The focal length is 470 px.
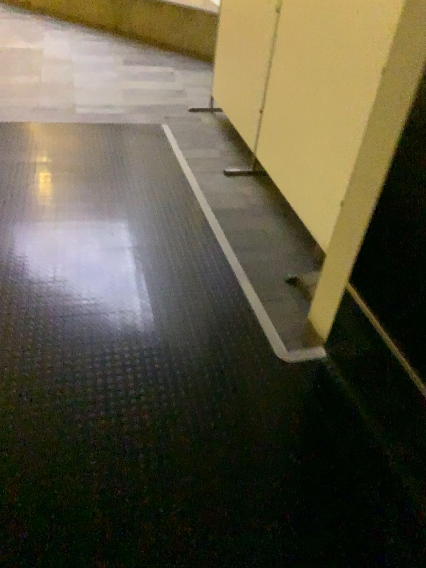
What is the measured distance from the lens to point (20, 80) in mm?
4215

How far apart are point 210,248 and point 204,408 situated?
101 centimetres

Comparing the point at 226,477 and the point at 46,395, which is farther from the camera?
the point at 46,395

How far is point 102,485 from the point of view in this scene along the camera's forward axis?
4.40 ft

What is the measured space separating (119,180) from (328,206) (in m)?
1.34

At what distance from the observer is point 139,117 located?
13.1 feet

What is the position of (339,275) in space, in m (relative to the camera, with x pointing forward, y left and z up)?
(1.75, -0.47, 0.01)

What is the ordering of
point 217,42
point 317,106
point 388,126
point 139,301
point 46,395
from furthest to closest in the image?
point 217,42 → point 317,106 → point 139,301 → point 46,395 → point 388,126

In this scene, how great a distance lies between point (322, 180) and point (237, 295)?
31.9 inches

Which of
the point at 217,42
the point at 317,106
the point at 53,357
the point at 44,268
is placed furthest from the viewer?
the point at 217,42

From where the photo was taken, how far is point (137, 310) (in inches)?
77.5

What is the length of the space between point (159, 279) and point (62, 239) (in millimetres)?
580

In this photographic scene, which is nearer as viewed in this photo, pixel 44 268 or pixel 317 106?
pixel 44 268

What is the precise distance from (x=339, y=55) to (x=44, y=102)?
8.97ft

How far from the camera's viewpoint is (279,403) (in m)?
1.64

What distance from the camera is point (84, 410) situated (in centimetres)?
154

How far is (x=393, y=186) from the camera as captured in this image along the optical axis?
4.56 feet

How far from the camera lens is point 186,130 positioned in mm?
3936

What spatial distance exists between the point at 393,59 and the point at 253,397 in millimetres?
1124

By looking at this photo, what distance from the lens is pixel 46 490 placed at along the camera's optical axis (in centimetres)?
130

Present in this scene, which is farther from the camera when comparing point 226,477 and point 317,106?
point 317,106

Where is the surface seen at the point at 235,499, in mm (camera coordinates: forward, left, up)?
(1335, -65, -623)

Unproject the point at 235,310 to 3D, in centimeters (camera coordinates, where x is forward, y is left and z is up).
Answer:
(203, -10, -14)
